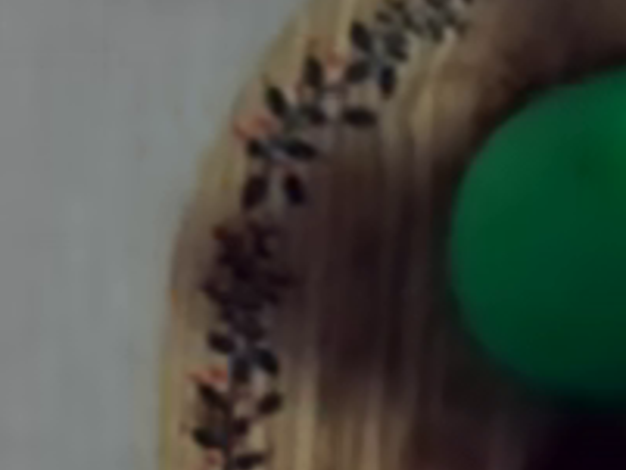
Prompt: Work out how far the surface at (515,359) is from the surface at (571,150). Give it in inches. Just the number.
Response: 1.6

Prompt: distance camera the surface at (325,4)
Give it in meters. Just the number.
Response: 0.274

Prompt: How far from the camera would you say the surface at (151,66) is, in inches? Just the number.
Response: 11.8

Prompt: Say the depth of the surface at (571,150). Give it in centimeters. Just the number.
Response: 21.0

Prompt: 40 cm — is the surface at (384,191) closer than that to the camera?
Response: yes

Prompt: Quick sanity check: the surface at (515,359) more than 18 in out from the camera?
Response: no

